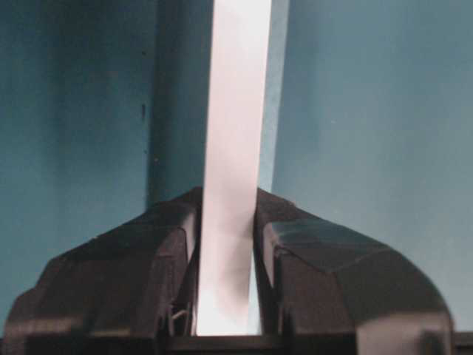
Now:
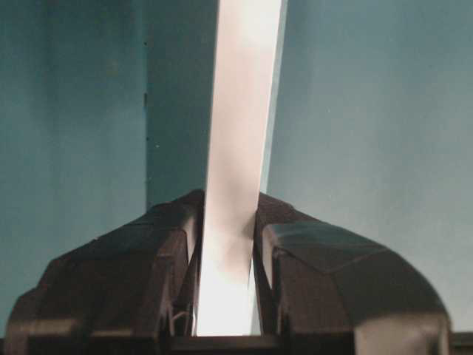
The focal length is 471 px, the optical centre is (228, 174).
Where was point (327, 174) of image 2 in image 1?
[332, 180]
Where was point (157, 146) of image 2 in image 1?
[158, 157]
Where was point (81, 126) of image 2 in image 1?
[80, 140]
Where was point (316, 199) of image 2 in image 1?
[323, 206]
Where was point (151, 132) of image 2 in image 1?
[151, 144]
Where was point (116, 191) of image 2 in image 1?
[117, 207]
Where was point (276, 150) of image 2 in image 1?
[279, 157]
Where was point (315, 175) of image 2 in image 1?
[320, 182]
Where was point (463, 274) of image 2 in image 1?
out of view
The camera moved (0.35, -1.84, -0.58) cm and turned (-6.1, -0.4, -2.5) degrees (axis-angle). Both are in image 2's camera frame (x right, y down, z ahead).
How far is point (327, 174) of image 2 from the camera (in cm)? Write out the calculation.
Same point in image 1: (332, 180)
Lens distortion: small
Corrected for the turn = (332, 180) rotated by (6.1, 0.4, 2.5) degrees = (337, 134)
Disparity in y = 134 - 174 = -40 px
Pixels from centre = 134 - 174 = -40 px
Depth = (focal length * move down - pixels from centre * move ahead) / disparity = (471 * (-1.84) - (-40) * (-0.58)) / (-40) = (-866.64 - 23.2) / (-40) = -889.84 / (-40) = 22.2 cm
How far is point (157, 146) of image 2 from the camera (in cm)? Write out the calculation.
Same point in image 1: (158, 157)
Lens distortion: small
Corrected for the turn = (158, 157) rotated by (6.1, 0.4, 2.5) degrees = (163, 103)
Disparity in y = 103 - 146 = -43 px
Pixels from centre = 103 - 174 = -71 px
Depth = (focal length * move down - pixels from centre * move ahead) / disparity = (471 * (-1.84) - (-71) * (-0.58)) / (-43) = (-866.64 - 41.18) / (-43) = -907.82 / (-43) = 21.1 cm
